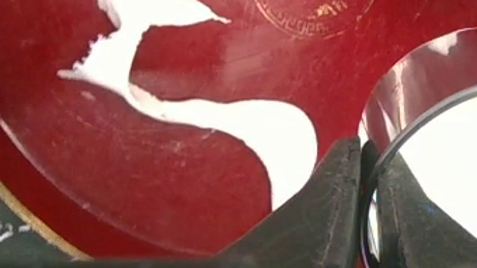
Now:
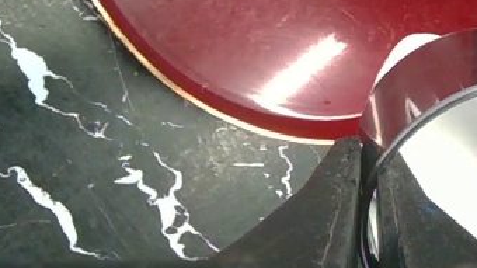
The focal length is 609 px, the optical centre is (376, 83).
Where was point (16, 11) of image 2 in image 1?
out of view
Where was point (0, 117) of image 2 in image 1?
out of view
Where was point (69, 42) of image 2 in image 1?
out of view
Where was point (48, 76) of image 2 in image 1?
out of view
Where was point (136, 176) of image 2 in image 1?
out of view
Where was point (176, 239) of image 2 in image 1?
out of view
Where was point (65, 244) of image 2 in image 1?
out of view
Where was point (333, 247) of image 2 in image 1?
on the gripper
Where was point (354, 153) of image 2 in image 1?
on the gripper
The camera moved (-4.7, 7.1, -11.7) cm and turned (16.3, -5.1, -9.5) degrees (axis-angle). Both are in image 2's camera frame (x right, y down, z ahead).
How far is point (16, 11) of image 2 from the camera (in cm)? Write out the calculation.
Match in image 1: out of view, so can't triangulate
Depth by eye ≈ 28.2 cm
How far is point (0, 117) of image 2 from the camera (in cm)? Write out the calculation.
Match in image 1: out of view, so can't triangulate
Depth by eye ≈ 28.1 cm
